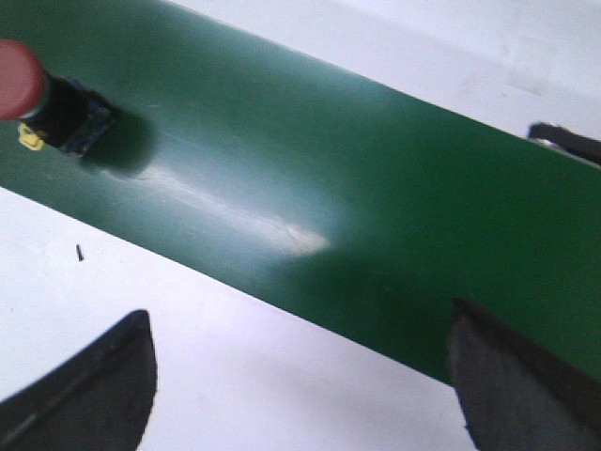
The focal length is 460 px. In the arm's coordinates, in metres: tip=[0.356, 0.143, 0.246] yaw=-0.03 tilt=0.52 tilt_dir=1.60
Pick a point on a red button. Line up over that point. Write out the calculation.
Red button: at (22, 70)
Going straight down, the gripper lands at: (316, 312)
Gap right in the image ~ -0.130 m
Gap up in the image ~ 0.114 m
Image right, in the arm's axes = (cos(yaw), sin(yaw)) = (cos(-0.03), sin(-0.03)) = (1.000, -0.030)
Image up, in the arm's axes = (-sin(yaw), cos(yaw)) = (0.030, 1.000)
Move = gap right * image right + gap up * image up = -0.130 * (1.000, -0.030) + 0.114 * (0.030, 1.000) = (-0.127, 0.118) m
New position = tip + move = (0.356, 0.143) + (-0.127, 0.118) = (0.229, 0.261) m
Distance to move = sqrt((-0.127)**2 + 0.118**2) = 0.173 m
Lined up already (within 0.02 m)? 0.173 >= 0.02, so no
